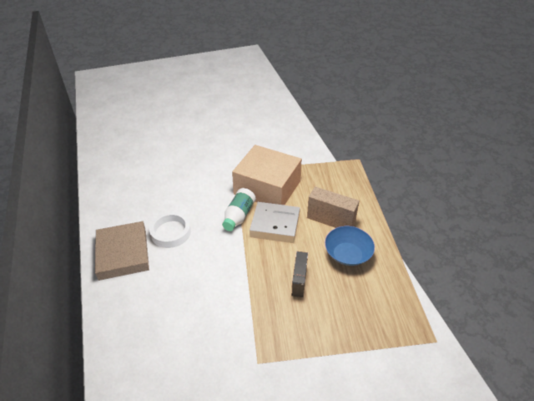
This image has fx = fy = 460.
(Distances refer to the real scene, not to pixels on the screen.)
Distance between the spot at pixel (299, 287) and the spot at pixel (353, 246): 19.1 cm
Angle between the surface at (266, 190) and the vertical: 0°
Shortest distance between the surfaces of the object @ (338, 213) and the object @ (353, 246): 1.3 cm
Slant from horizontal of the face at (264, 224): 0°
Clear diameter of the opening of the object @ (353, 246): 10.9 cm
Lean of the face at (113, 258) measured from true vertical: 90°
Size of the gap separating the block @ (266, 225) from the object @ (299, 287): 6.4 cm
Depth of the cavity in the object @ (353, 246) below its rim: 3.2 cm
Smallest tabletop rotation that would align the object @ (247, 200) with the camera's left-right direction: 68°
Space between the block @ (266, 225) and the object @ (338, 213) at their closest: 1.9 cm
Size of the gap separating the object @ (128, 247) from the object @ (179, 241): 1.1 cm
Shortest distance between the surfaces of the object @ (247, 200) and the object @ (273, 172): 1.2 cm
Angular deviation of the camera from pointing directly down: 46°
